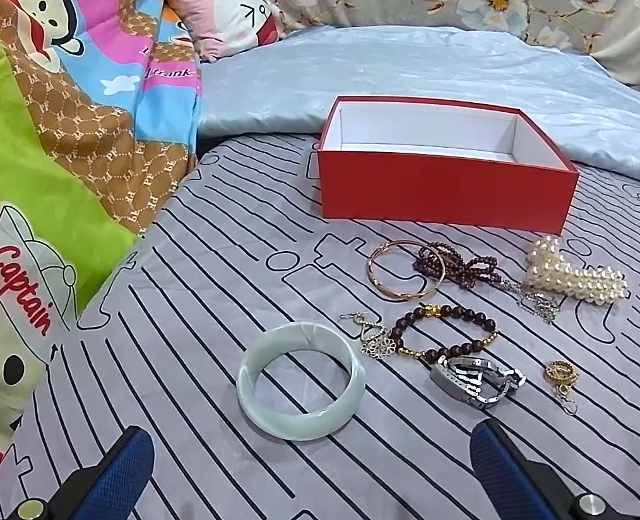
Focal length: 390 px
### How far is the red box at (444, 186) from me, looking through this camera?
Approximately 12.2 in.

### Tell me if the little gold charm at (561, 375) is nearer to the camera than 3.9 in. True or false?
False.

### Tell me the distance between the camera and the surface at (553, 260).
Approximately 10.1 in.

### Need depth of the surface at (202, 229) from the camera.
Approximately 13.5 in.

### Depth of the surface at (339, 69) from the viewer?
Approximately 26.5 in.

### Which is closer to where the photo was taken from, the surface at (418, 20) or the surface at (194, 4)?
The surface at (194, 4).

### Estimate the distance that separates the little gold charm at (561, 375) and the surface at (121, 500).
Approximately 9.6 in.

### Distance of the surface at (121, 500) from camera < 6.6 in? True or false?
True.

